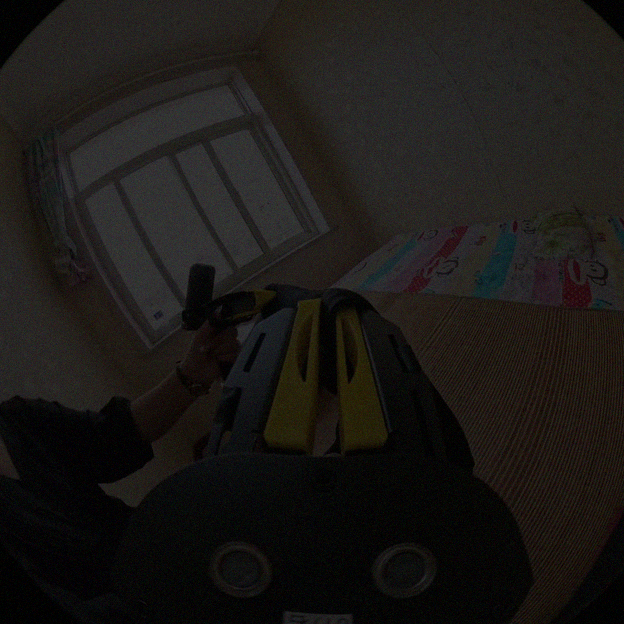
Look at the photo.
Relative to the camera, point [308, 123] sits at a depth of 1.59m.
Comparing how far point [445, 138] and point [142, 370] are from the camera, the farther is point [142, 370].
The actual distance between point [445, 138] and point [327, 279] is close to 1.35m.
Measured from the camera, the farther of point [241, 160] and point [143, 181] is point [241, 160].
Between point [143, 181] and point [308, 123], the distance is 1.47m.
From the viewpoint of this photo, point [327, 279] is 1.86m away.
